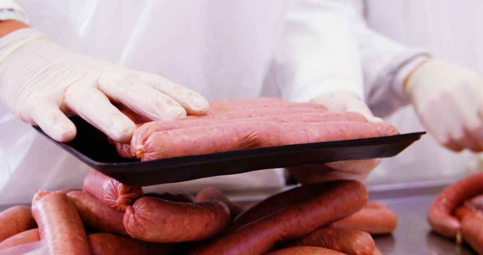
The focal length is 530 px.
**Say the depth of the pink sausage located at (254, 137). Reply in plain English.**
From where the picture was taken, the pink sausage located at (254, 137) is about 382 mm away.

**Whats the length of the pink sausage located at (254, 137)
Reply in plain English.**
The overall length of the pink sausage located at (254, 137) works out to 186 mm.

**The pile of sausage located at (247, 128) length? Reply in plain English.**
The actual length of the pile of sausage located at (247, 128) is close to 208 mm.

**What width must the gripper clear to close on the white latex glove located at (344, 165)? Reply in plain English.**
Measured across, the white latex glove located at (344, 165) comes to 98 mm.

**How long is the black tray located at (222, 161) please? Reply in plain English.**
Judging from the image, the black tray located at (222, 161) is about 279 mm long.

